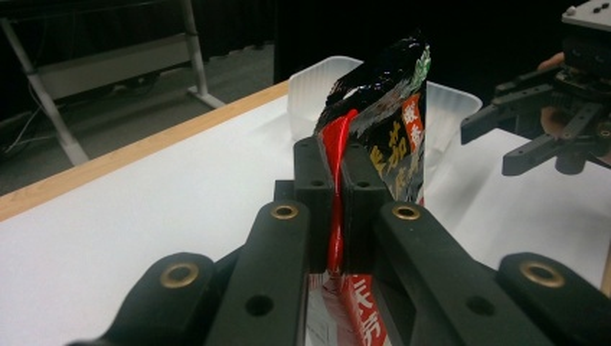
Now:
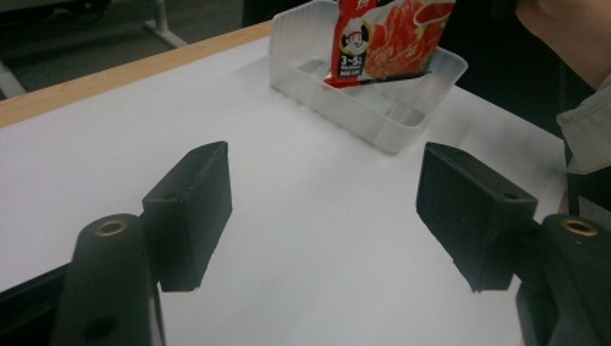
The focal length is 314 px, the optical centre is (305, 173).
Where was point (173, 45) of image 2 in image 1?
[212, 106]
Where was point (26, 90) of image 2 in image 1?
[89, 157]
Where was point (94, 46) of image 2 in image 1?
[145, 114]
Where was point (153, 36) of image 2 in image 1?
[195, 100]
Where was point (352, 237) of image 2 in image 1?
hidden
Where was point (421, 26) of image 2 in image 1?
moved
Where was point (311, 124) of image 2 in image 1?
hidden
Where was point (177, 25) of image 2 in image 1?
[216, 88]
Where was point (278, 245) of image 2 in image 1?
hidden
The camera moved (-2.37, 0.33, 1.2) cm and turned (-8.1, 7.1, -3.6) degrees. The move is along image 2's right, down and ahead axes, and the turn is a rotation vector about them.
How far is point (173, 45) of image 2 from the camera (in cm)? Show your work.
Match in image 1: (212, 106)
Lens distortion: small
With the camera's turn undone = (212, 106) rotated by (8.1, -7.1, 3.6) degrees = (169, 46)
Disparity in x = 169 - 173 = -4 px, too small to triangulate
Depth ≈ 162.4 cm
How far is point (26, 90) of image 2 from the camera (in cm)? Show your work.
Match in image 1: (89, 157)
Lens distortion: small
With the camera's turn undone = (89, 157) rotated by (8.1, -7.1, 3.6) degrees = (23, 91)
Disparity in x = 23 - 26 = -3 px, too small to triangulate
Depth ≈ 126.8 cm
